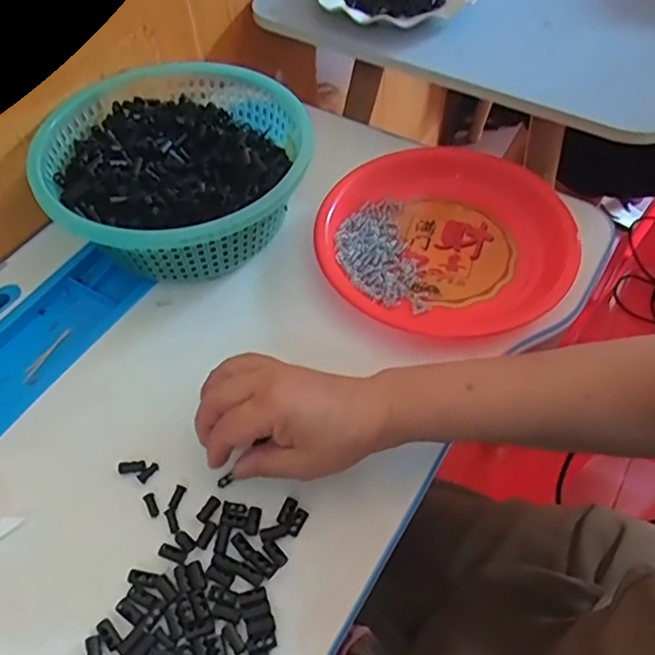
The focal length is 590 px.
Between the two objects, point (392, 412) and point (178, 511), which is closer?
point (392, 412)

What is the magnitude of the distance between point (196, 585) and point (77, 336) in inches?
10.50

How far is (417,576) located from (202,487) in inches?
8.41

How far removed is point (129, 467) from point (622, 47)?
2.665 feet

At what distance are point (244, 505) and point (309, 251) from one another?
237 millimetres

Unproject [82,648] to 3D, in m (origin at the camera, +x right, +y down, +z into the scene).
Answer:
(-0.152, 0.199, 0.368)

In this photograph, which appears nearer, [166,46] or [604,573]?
[604,573]

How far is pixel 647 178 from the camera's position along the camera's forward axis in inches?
41.13

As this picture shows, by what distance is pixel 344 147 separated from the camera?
72.8 centimetres

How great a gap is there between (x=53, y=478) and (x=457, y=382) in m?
0.30

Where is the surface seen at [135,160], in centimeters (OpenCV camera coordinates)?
(-18.0, -15.7, 55.7)

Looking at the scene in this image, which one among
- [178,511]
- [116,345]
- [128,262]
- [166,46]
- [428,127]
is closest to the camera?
[178,511]

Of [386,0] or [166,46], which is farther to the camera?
[386,0]

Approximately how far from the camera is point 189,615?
37.5 centimetres

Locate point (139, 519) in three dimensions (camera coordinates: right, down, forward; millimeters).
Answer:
(-132, 134, 416)

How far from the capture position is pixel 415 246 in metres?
0.57

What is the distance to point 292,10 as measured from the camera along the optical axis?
2.394ft

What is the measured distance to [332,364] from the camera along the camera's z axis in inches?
18.85

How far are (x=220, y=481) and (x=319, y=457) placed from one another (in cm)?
9.0

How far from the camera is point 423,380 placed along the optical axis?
1.290ft

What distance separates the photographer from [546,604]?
0.44 meters

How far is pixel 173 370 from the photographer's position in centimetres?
48.8

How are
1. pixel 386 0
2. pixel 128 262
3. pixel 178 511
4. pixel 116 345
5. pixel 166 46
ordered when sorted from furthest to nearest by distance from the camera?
pixel 386 0, pixel 166 46, pixel 128 262, pixel 116 345, pixel 178 511
